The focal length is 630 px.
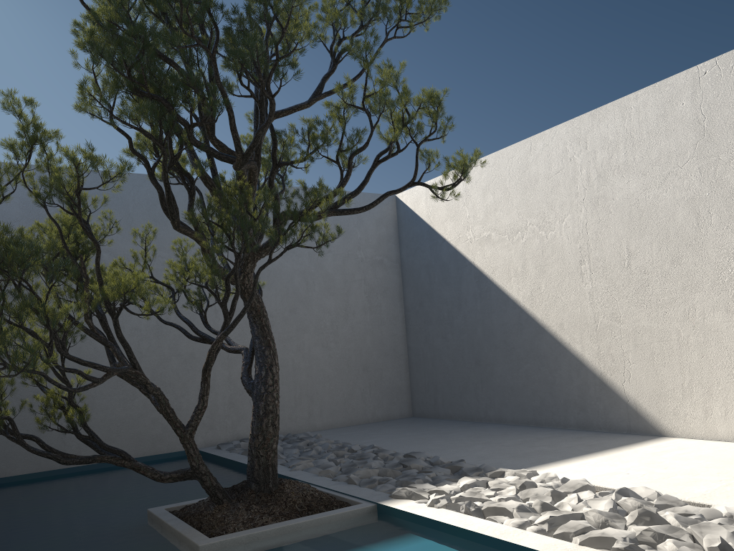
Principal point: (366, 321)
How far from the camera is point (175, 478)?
3402 millimetres

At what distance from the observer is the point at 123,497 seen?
444 centimetres

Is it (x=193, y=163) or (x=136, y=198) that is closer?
(x=193, y=163)

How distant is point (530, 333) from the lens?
6124 mm

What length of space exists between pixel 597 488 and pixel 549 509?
0.63m

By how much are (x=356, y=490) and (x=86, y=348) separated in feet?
10.9

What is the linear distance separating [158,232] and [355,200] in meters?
2.39

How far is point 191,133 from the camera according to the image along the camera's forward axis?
2.82 metres

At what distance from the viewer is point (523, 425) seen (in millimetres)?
6216

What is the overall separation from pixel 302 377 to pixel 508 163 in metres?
3.13

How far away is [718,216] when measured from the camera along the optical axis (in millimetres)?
4571

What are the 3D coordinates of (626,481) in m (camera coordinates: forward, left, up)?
(3.60, -1.48, -0.91)

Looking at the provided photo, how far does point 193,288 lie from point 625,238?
410 centimetres

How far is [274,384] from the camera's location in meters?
3.60

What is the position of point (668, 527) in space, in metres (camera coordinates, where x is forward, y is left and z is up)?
(2.57, -1.22, -0.84)

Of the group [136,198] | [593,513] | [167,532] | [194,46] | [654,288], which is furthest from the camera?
[136,198]

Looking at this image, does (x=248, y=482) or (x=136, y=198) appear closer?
(x=248, y=482)

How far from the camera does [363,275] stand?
24.8ft

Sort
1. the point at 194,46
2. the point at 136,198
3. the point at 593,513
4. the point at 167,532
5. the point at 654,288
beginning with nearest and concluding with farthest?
1. the point at 194,46
2. the point at 593,513
3. the point at 167,532
4. the point at 654,288
5. the point at 136,198

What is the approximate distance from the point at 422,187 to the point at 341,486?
436cm

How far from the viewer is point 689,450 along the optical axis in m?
4.34

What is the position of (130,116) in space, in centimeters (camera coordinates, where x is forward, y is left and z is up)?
(256, 96, 83)

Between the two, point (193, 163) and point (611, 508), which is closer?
point (611, 508)
